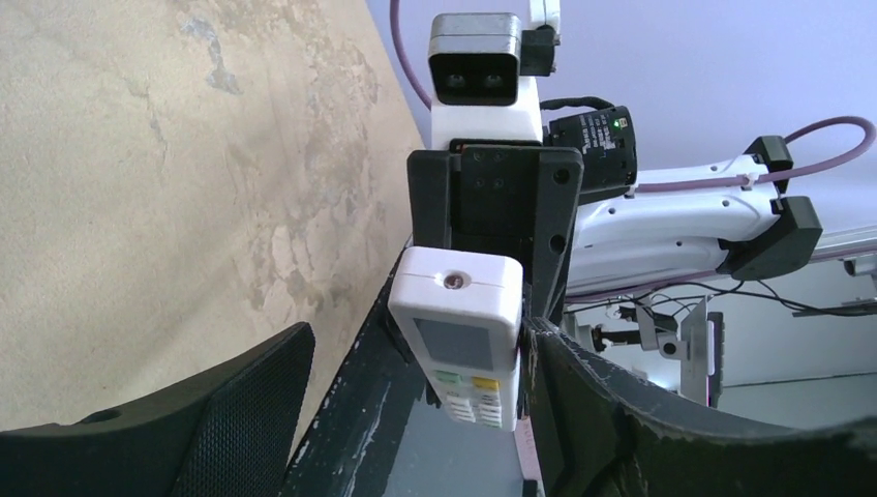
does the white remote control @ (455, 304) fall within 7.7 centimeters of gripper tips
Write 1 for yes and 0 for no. 1
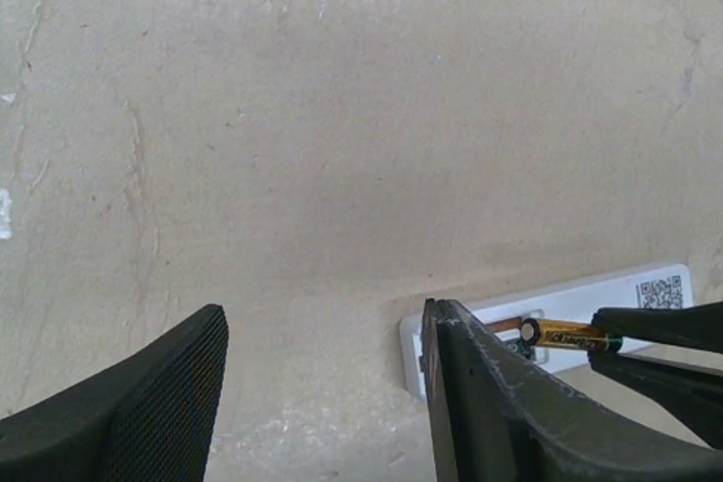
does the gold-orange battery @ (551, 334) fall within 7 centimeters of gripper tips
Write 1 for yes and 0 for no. 0
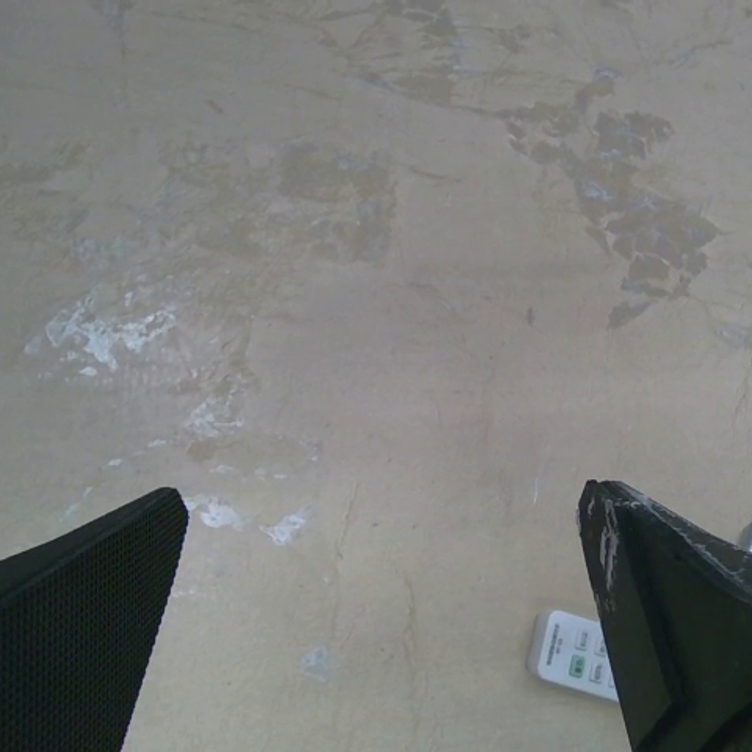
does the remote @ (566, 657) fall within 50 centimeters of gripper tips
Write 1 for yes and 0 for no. 1
